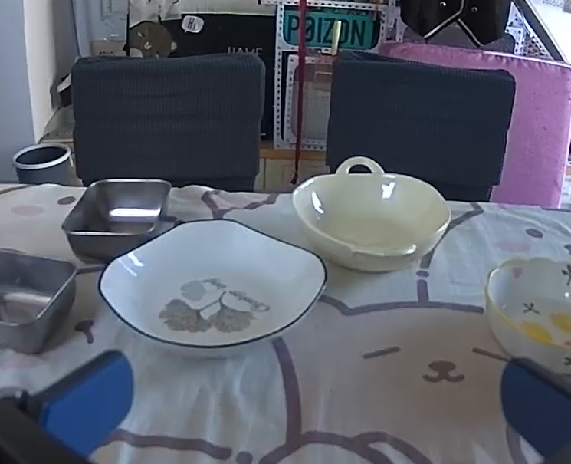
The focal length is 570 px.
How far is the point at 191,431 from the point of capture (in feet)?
1.345

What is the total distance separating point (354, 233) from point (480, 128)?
23.55 inches

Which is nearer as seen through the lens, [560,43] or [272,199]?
[272,199]

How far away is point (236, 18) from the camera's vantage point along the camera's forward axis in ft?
6.953

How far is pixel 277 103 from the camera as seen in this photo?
2.226 metres

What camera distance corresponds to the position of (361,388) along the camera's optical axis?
0.457m

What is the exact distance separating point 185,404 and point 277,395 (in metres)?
0.074

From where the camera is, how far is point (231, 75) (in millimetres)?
1081

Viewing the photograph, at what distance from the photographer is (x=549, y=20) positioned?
1973 mm

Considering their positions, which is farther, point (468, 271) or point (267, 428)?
point (468, 271)

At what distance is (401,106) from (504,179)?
106.6 centimetres

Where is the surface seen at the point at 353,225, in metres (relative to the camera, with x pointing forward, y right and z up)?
(0.695, 0.083, 0.008)

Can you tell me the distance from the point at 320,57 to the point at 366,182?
154.8 cm

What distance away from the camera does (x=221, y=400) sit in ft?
1.445

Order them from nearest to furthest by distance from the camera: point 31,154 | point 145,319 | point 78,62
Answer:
point 145,319 < point 78,62 < point 31,154

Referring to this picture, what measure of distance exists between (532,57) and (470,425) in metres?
1.899

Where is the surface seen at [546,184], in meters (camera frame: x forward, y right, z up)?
(2.036, 1.006, 0.184)

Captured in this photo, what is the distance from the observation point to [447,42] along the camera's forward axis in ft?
6.542

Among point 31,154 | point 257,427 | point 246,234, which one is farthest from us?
point 31,154

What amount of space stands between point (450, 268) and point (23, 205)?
1.824 ft

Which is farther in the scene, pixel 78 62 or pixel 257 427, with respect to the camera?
pixel 78 62

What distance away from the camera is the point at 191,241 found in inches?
23.59

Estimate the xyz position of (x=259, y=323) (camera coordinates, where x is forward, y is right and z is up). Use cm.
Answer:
(52.5, -2.5, -8.4)
